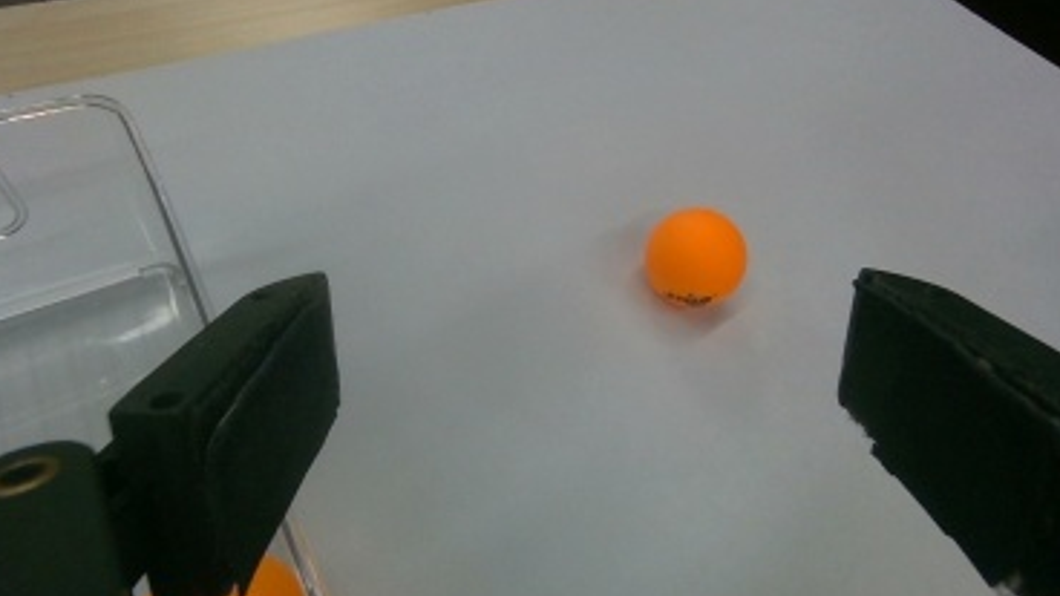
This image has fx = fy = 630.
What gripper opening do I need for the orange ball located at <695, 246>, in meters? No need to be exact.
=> 0.04m
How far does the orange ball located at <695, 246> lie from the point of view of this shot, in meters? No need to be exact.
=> 0.24m
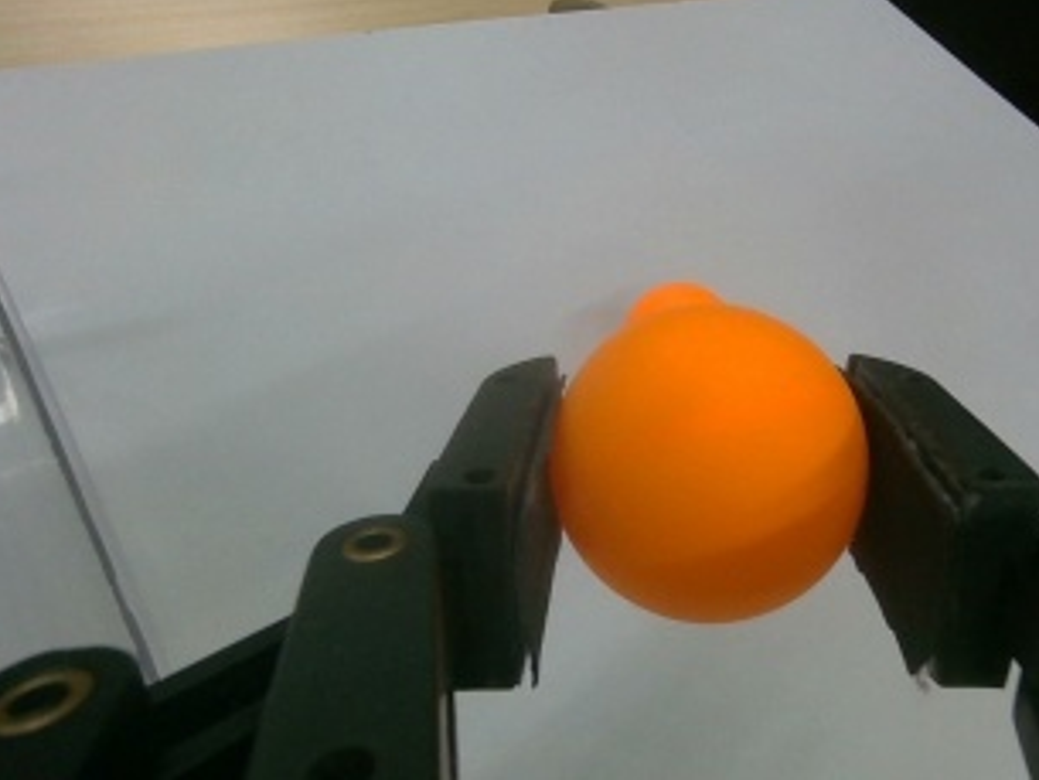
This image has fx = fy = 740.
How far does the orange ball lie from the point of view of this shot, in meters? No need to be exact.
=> 0.07m
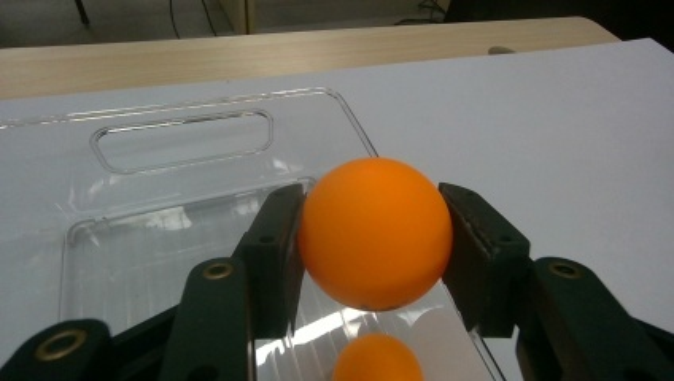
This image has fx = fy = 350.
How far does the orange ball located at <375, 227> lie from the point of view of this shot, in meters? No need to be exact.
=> 0.07m
